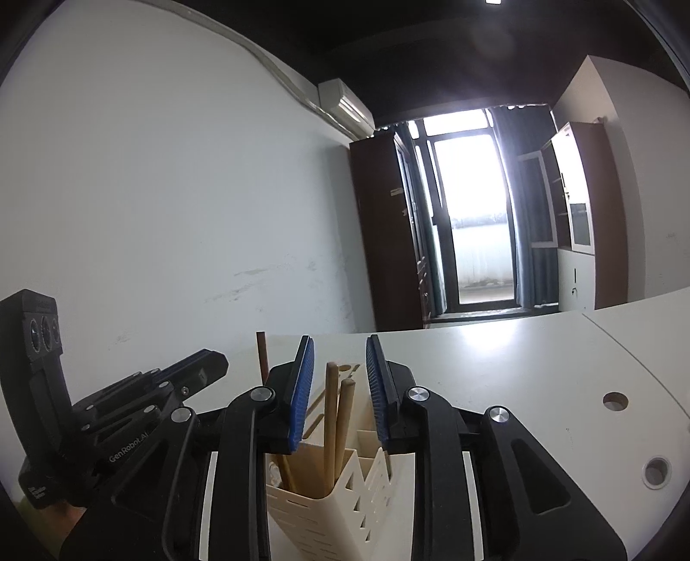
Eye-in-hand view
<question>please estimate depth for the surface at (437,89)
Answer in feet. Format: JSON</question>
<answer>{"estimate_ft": 7.0}</answer>
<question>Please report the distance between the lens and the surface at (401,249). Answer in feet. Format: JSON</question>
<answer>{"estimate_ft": 7.2}</answer>
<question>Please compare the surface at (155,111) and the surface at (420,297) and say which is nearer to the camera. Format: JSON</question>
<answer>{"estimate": "surface at (155,111)"}</answer>
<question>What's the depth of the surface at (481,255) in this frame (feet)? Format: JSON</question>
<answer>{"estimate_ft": 9.6}</answer>
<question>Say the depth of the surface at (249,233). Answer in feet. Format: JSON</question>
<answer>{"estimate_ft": 3.6}</answer>
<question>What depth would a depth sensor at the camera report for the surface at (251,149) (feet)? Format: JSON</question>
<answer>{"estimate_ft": 3.6}</answer>
